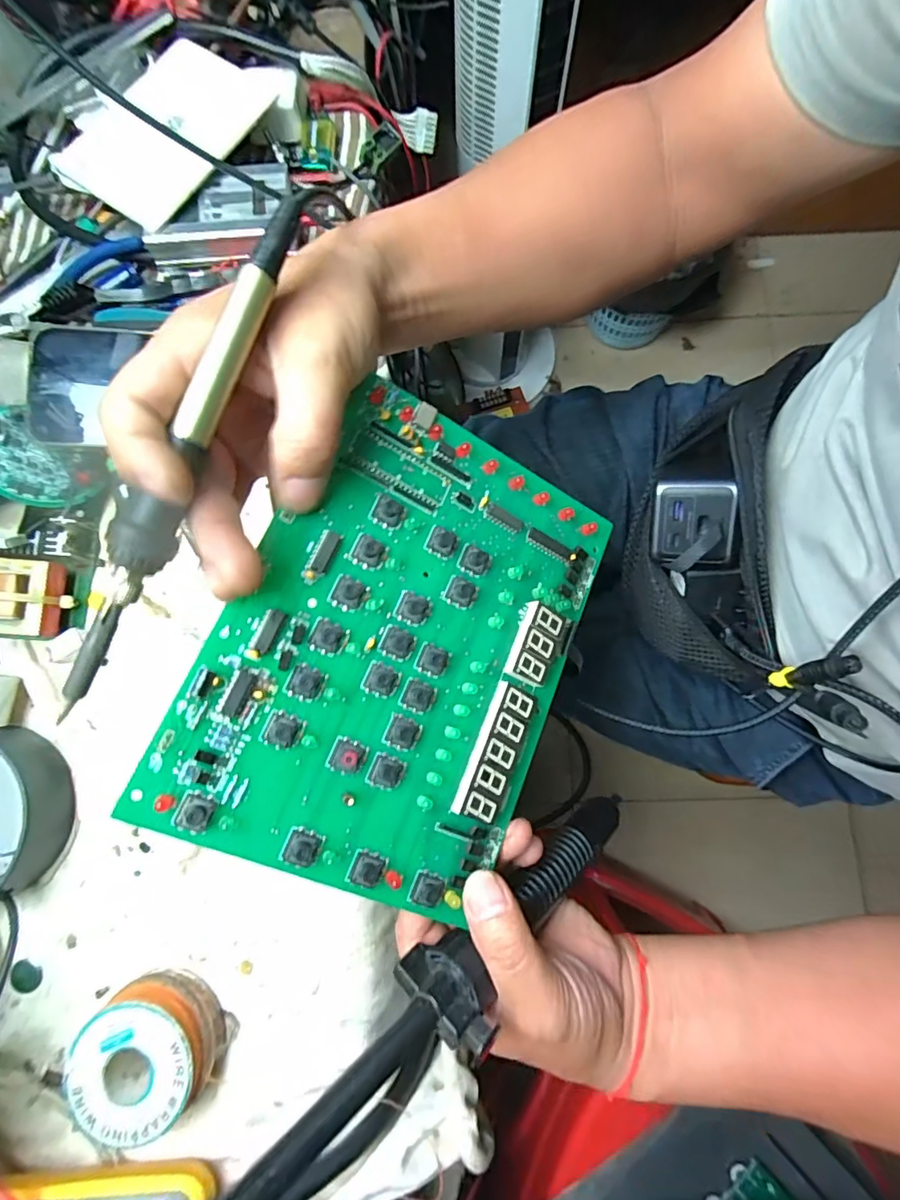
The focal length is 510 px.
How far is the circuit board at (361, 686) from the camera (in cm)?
23.8
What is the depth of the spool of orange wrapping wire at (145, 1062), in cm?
28.2
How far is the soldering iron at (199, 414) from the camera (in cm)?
18.5
